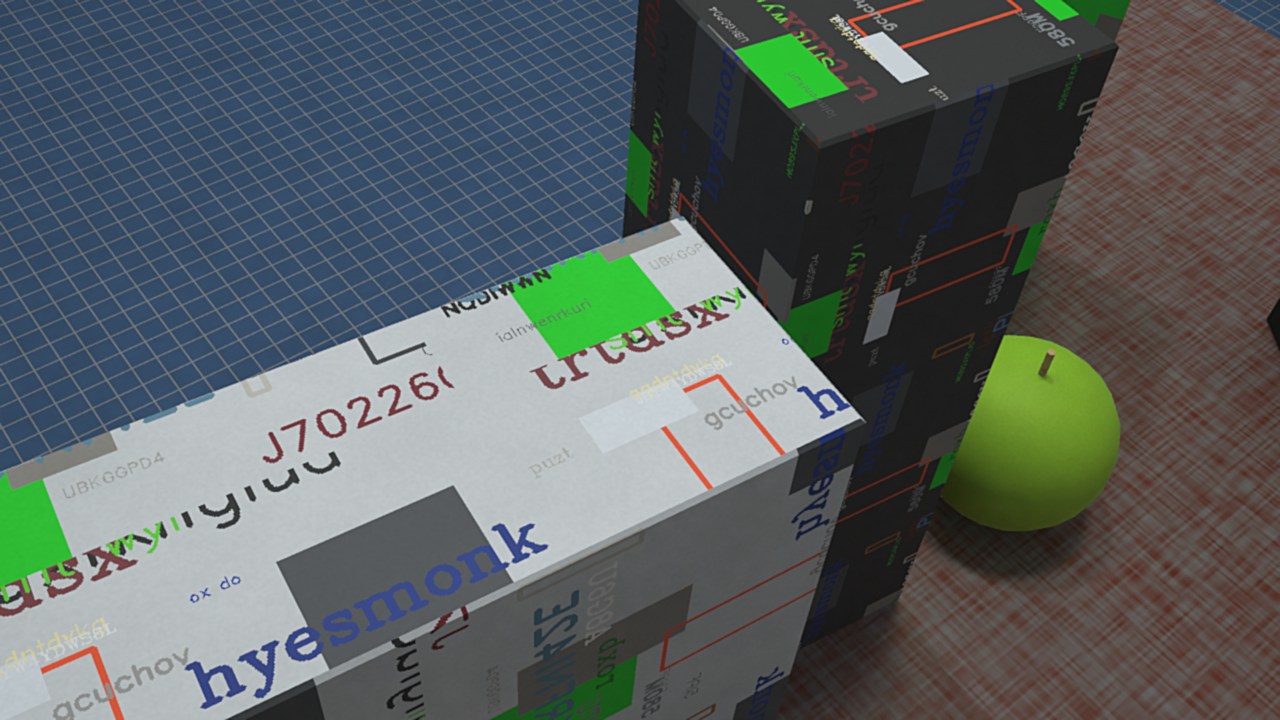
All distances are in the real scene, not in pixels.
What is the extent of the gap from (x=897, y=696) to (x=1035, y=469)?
0.081m

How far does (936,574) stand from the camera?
42.9cm

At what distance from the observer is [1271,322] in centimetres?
51.2

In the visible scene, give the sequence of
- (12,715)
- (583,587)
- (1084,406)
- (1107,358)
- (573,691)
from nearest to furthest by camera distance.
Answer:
(12,715), (583,587), (573,691), (1084,406), (1107,358)

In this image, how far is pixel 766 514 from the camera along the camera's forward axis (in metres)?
0.209

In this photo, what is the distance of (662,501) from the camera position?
7.59 inches

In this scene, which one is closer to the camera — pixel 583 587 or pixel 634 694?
pixel 583 587

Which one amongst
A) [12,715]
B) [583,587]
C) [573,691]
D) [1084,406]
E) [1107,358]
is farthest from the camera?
[1107,358]

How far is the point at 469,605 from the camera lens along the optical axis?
18.0cm

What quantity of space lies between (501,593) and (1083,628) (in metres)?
0.292

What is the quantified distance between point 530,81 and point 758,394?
150.4 cm

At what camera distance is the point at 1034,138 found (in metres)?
0.270

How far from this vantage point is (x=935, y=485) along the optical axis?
0.371m

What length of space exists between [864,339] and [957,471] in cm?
13.7

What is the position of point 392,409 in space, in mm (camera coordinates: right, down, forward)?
(-38, 8, 201)

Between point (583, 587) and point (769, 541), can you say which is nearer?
point (583, 587)

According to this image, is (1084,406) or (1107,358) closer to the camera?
(1084,406)

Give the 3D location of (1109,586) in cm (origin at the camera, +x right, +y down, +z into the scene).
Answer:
(15.4, 7.4, 43.0)

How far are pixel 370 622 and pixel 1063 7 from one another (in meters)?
0.188

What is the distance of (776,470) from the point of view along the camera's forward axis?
0.201 metres

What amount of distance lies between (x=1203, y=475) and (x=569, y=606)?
0.341 meters

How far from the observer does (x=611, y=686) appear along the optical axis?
223 mm

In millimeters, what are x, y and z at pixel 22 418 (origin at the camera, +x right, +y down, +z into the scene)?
(-595, 56, 1265)
